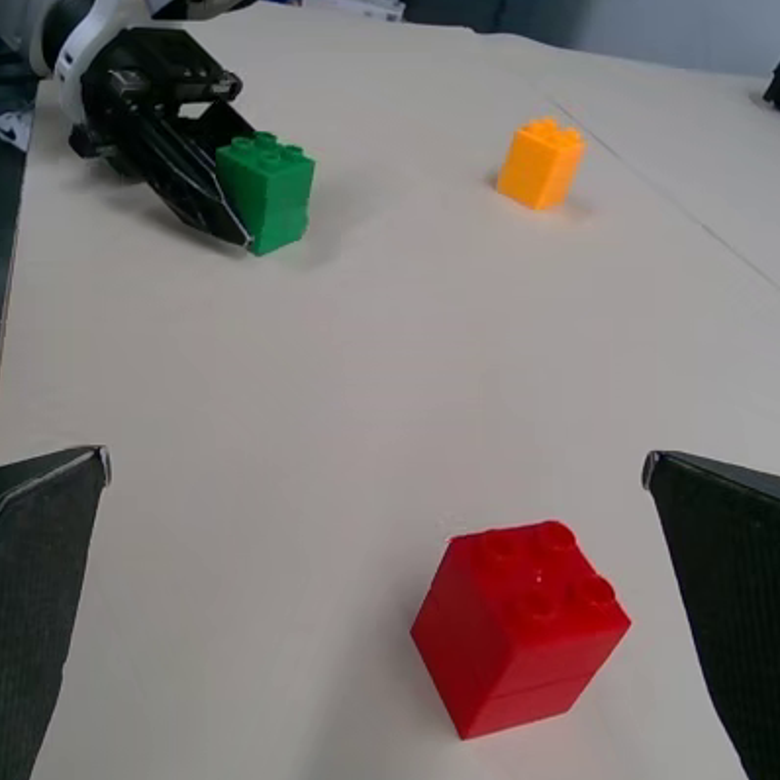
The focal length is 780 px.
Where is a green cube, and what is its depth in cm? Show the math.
Position in the image: (265, 173)
Edges: (251, 138), (297, 237)
Size in the image = sqrt((297 - 251)^2 + (237 - 138)^2) = 109 px
Physical size ≈ 4.6 cm
Depth = focal length * physical size / size in the image = 780 * 4.6 / 109 = 32.9 cm
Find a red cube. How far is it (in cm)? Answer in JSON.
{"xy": [518, 624], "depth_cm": 15.9}
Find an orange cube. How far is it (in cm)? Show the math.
Position in the image: (543, 157)
Edges: (526, 203), (555, 127)
Size in the image = sqrt((555 - 526)^2 + (203 - 127)^2) = 81 px
Physical size ≈ 4.2 cm
Depth = focal length * physical size / size in the image = 780 * 4.2 / 81 = 40.4 cm
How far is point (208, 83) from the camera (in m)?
0.353
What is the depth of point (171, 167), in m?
0.324
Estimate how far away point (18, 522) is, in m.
0.074
